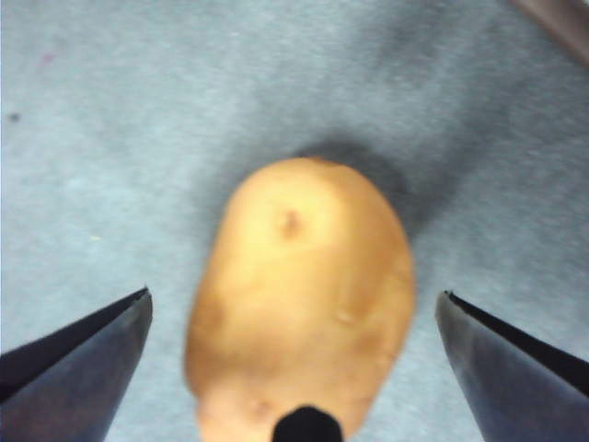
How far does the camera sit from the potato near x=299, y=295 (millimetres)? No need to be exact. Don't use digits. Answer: Ninety-nine millimetres
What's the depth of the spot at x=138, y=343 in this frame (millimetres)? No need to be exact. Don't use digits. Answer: One hundred seventeen millimetres
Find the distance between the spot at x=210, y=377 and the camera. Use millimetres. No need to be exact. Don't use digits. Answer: One hundred seven millimetres
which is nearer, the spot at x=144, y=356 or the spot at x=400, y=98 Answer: The spot at x=400, y=98
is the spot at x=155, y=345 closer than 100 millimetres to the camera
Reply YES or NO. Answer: NO
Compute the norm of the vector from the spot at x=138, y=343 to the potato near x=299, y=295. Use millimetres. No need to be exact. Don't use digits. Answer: Fifty-two millimetres
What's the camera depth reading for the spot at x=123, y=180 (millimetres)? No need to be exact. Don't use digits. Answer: One hundred fifty-two millimetres
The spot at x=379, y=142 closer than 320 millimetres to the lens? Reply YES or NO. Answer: YES
